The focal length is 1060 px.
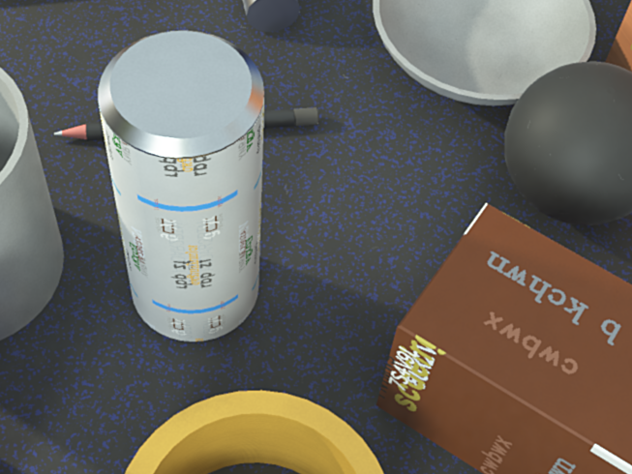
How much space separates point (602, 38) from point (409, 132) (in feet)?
0.40

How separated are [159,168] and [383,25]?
21.2 cm

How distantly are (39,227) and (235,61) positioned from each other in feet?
0.38

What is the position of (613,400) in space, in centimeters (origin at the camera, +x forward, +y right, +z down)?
(35.8, 10.1, 5.6)

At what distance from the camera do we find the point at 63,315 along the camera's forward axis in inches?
17.36

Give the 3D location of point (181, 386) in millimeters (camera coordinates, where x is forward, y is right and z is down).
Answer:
(427, -54, 60)

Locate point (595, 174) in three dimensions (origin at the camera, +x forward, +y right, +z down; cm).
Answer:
(42.9, 11.4, -2.5)

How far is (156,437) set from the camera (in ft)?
1.20

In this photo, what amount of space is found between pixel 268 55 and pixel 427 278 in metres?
0.14

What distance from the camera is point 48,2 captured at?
53.5cm

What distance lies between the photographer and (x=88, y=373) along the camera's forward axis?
0.43 metres

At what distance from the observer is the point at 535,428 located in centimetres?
36.3

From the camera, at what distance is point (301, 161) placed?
1.612 ft

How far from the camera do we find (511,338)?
0.37 meters

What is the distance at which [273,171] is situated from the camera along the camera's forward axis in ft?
1.60

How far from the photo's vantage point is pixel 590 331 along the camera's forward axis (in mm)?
372
